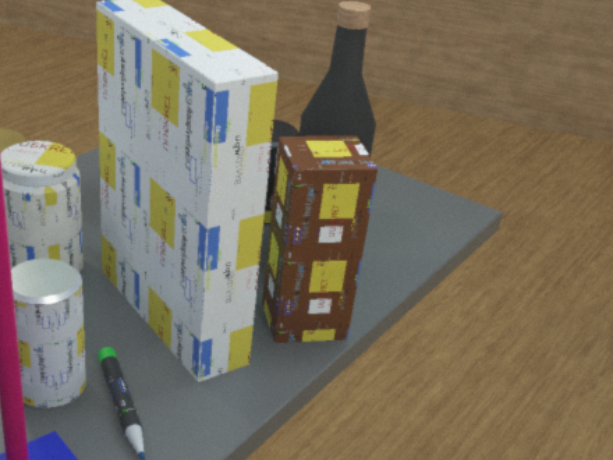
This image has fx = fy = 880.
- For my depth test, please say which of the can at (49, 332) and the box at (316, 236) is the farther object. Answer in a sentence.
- Of the can at (49, 332) and the box at (316, 236), the one sitting further away is the box.
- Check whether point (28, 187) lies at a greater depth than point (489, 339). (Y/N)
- N
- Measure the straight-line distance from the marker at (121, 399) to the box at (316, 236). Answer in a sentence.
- In the real scene, the marker at (121, 399) and the box at (316, 236) are separated by 23.3 centimetres, point to point.
